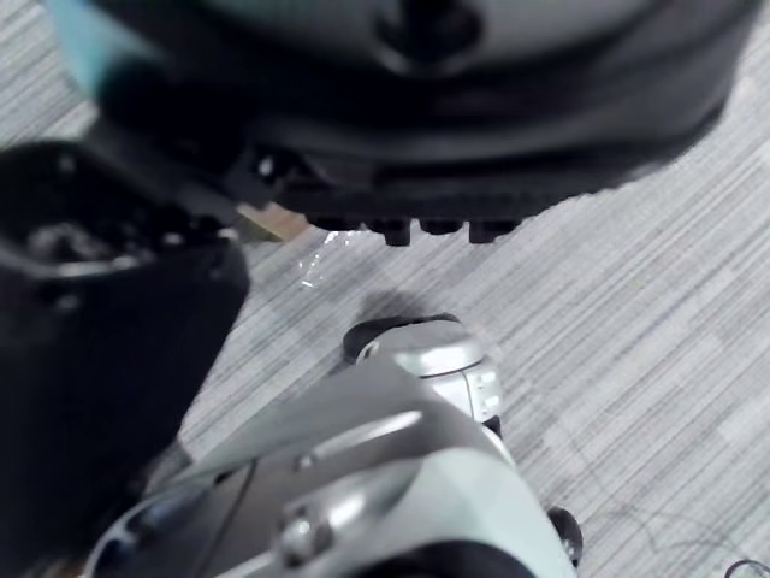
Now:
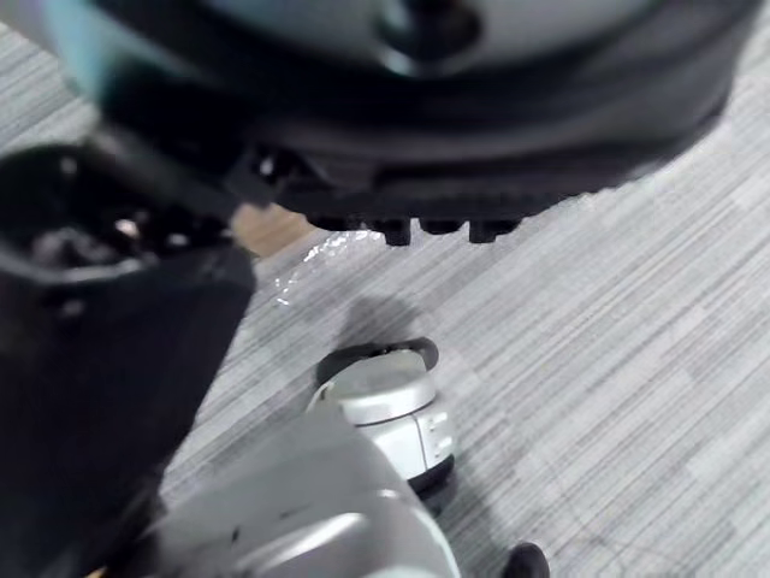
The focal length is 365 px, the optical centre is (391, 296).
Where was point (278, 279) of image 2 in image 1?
[301, 262]
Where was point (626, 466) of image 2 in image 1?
[656, 432]
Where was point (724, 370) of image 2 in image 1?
[755, 332]
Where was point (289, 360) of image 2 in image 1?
[316, 340]
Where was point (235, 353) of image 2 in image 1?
[264, 336]
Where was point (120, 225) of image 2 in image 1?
moved
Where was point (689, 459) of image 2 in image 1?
[721, 422]
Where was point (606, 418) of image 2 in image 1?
[635, 385]
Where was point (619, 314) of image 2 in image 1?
[644, 281]
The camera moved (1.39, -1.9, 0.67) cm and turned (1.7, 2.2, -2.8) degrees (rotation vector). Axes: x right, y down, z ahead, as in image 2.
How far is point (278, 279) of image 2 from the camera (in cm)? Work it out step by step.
In image 1: (301, 262)
Lens distortion: small
Corrected for the turn = (301, 262) rotated by (-1.7, -2.2, 2.8) degrees = (288, 268)
Parallax in y = 268 - 279 = -11 px
Pixels from centre = 268 - 296 = -28 px
Depth = (focal length · move down - pixels from centre · move ahead) / parallax = (365 · (-1.9) - (-28) · 0.67) / (-11) = (-693.5 - (-18.76)) / (-11) = -674.74 / (-11) = 61.3 cm
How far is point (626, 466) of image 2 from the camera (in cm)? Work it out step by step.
In image 1: (656, 432)
Lens distortion: small
Corrected for the turn = (656, 432) rotated by (-1.7, -2.2, 2.8) degrees = (631, 453)
Parallax in y = 453 - 466 = -13 px
Pixels from centre = 453 - 296 = 157 px
Depth = (focal length · move down - pixels from centre · move ahead) / parallax = (365 · (-1.9) - 157 · 0.67) / (-13) = (-693.5 - 105.19) / (-13) = -798.69 / (-13) = 61.4 cm
